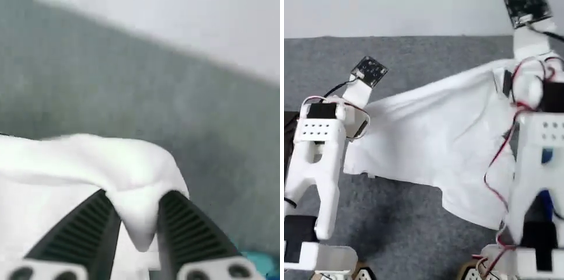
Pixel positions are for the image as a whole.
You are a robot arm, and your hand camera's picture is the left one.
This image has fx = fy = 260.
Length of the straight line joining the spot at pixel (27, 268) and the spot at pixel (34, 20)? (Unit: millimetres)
roughly 401 millimetres

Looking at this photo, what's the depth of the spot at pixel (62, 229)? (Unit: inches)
The spot at pixel (62, 229) sits about 3.6 inches away.

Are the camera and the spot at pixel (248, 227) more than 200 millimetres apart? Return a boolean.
True

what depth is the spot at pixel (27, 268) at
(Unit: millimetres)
I'd say 74 millimetres.

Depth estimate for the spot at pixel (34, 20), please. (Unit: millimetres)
Approximately 395 millimetres.

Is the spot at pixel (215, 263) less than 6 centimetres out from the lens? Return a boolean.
False

